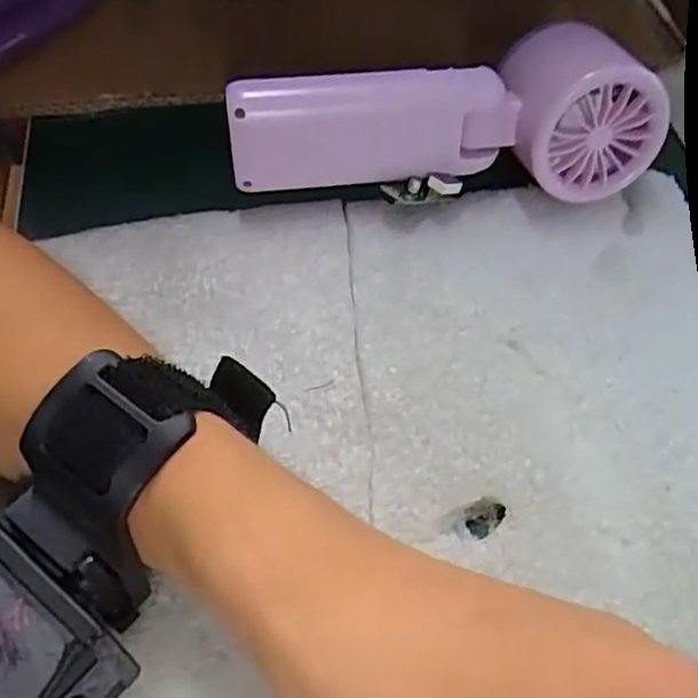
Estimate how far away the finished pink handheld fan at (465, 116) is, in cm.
28.3
